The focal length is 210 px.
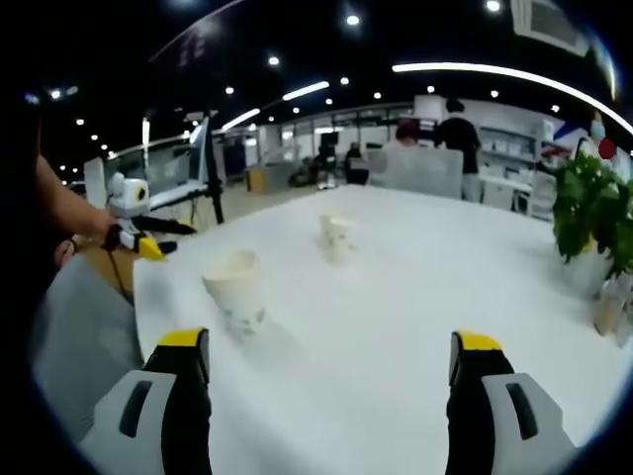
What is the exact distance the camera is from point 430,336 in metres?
0.22

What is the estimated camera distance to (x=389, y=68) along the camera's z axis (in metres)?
3.03

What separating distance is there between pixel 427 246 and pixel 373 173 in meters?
2.21

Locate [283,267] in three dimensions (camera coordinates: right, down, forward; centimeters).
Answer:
(-8.4, 5.4, 40.7)

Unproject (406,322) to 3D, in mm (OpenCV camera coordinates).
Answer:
(109, 110, 253)

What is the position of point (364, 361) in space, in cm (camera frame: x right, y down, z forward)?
(4.3, 13.6, 20.4)

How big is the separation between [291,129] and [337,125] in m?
1.31

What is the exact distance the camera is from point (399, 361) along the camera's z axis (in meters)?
0.20

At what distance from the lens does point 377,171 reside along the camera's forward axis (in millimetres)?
2376

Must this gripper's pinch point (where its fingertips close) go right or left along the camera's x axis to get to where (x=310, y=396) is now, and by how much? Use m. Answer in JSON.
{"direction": "left", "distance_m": 0.027}

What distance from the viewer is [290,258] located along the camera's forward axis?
0.44 meters

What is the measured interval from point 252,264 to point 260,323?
0.256 ft

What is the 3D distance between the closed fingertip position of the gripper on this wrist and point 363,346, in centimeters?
12.5

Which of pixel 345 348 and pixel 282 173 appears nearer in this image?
pixel 345 348

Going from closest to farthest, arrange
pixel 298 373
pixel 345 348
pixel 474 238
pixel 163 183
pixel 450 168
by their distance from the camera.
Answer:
pixel 298 373 → pixel 345 348 → pixel 474 238 → pixel 450 168 → pixel 163 183

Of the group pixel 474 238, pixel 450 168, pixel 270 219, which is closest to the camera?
pixel 474 238

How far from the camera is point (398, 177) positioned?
1.11m

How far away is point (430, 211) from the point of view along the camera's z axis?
0.72 m

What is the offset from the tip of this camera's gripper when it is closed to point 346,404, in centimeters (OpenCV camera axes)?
(0.9, 10.3, 2.9)

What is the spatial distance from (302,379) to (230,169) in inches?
247.82

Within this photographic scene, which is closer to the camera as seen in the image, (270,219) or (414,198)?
(270,219)

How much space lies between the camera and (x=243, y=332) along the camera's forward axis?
0.774 ft

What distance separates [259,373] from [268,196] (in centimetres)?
504.7

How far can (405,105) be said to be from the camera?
4354 millimetres

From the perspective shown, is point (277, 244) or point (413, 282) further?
point (277, 244)

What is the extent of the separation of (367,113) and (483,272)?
5837 mm

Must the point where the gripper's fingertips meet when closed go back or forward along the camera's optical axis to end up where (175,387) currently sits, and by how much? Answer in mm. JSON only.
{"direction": "back", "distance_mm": 78}
